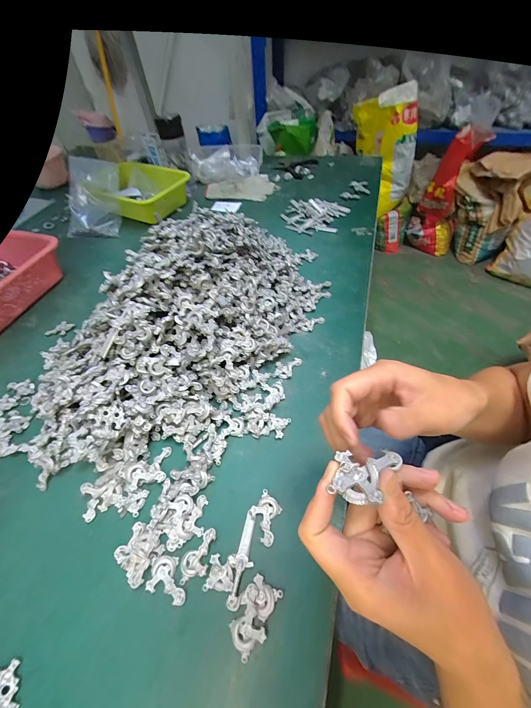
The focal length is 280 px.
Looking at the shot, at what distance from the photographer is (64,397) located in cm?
36.8

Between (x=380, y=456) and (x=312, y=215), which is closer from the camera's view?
(x=380, y=456)

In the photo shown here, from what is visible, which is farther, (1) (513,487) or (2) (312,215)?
(2) (312,215)

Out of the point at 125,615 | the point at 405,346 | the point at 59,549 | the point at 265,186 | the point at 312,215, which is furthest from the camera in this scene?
the point at 405,346

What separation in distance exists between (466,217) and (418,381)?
206.7 cm

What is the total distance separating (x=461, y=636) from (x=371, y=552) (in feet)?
0.159

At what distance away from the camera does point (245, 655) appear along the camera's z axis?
0.241 meters

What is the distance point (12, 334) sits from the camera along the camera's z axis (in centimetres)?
52.1

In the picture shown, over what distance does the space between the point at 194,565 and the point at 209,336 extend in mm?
258

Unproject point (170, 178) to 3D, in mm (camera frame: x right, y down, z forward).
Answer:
(-277, -512, 819)

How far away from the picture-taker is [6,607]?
0.275 meters

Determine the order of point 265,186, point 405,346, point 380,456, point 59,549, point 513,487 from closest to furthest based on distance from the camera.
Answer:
point 380,456 < point 513,487 < point 59,549 < point 265,186 < point 405,346

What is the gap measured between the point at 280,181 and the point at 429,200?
125.9cm

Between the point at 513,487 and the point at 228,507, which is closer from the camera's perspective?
the point at 513,487

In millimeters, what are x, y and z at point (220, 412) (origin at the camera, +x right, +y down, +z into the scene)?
(-61, 81, 385)

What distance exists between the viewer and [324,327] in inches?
18.75

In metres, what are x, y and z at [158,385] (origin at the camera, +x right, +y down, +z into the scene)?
(-0.142, 0.042, 0.370)

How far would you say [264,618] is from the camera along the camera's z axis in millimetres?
254

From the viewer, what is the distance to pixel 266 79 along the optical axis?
1.902 metres

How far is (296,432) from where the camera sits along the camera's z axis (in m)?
0.361

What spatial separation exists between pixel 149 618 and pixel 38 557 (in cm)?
13.8

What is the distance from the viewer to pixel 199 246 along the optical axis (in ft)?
1.320

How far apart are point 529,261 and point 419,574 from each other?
2045 millimetres
